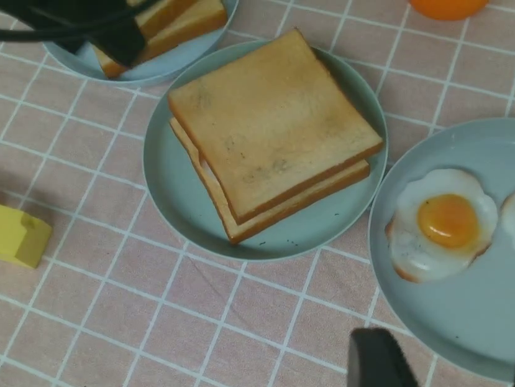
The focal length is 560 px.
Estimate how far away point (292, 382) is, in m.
0.385
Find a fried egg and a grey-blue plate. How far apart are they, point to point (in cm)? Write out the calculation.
Fried egg: at (442, 226), depth ≈ 39.3 cm
Grey-blue plate: at (466, 312), depth ≈ 38.0 cm
Offset in the image plane ≈ 5.9 cm
Depth offset = 39.3 − 38.0 = 1.3 cm
Straight-line distance = √(offset in the image plane² + depth offset²) = √(5.9² + 1.3²) = 6.0 cm
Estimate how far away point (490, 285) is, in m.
0.384
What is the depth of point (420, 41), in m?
0.458
